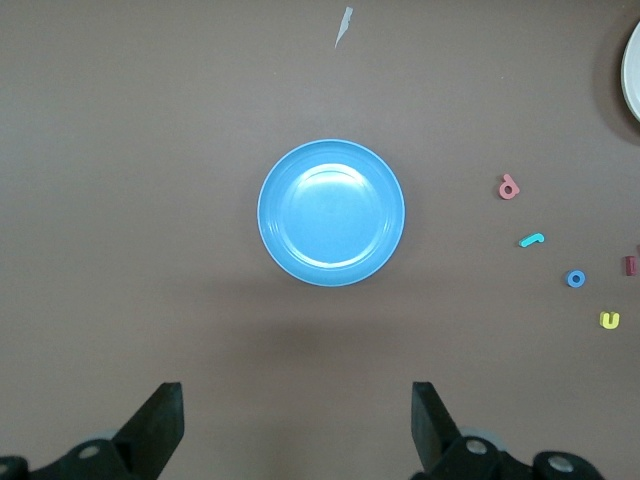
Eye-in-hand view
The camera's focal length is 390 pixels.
The end effector reaches the blue plate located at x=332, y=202 with its fingertips after moving 2.3 centimeters right, 8.7 centimeters up and 38.3 centimeters forward.
